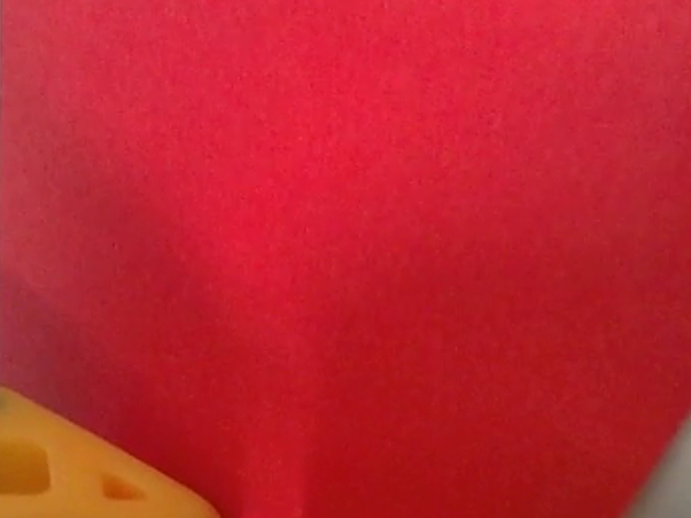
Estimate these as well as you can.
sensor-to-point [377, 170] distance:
2.8 inches
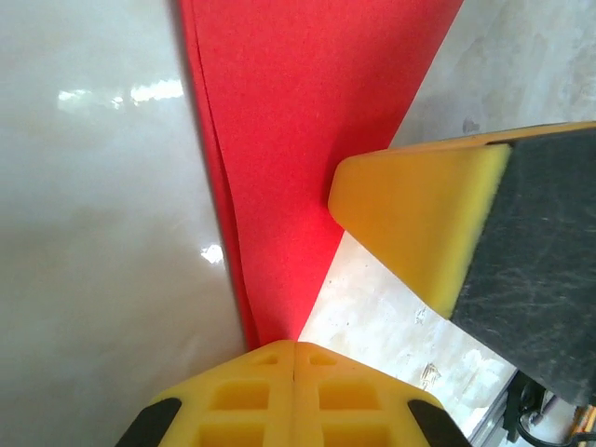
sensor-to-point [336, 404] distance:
2.9 inches
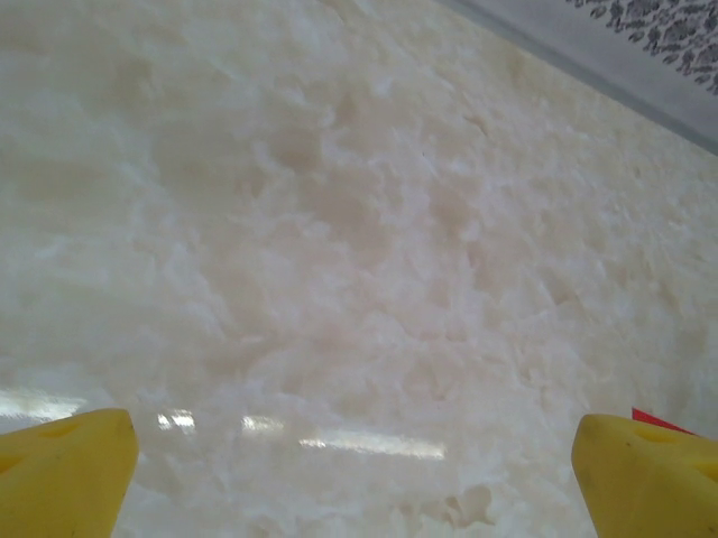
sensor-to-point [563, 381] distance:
14.6 inches
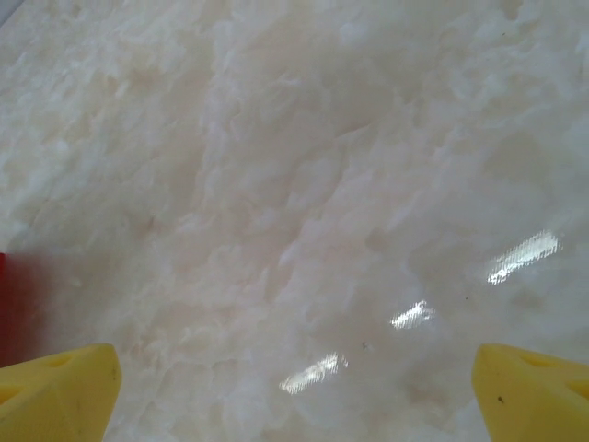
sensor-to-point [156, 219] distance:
10.3 inches
